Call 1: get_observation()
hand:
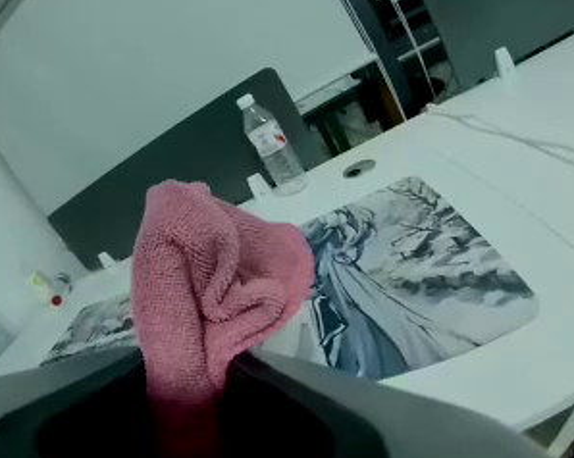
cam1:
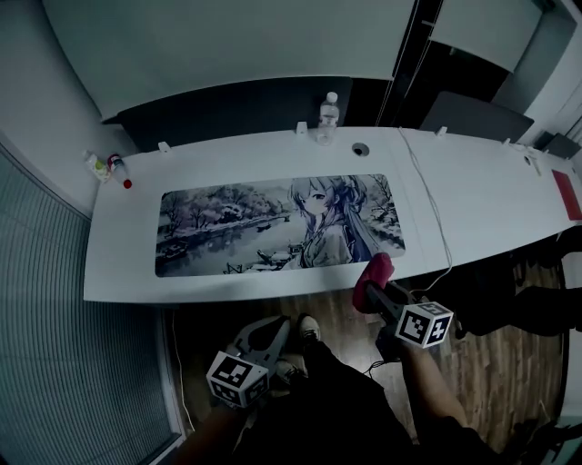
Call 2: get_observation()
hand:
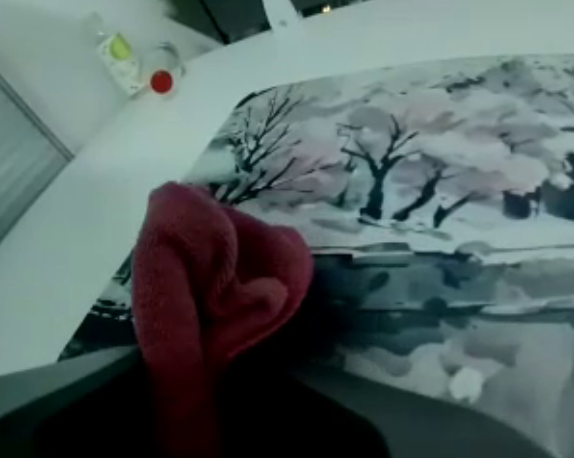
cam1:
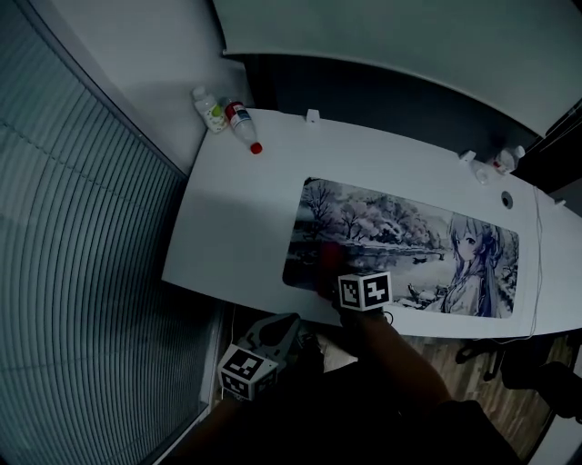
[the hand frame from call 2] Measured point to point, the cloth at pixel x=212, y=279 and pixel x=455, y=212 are 0.11 m apart.
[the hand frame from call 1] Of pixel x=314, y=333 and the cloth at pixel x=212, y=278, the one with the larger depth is pixel x=314, y=333.
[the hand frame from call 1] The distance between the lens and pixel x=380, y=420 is 0.06 m.
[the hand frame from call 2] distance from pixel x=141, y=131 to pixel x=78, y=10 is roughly 0.34 m
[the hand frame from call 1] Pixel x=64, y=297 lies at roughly 0.74 m from the camera.
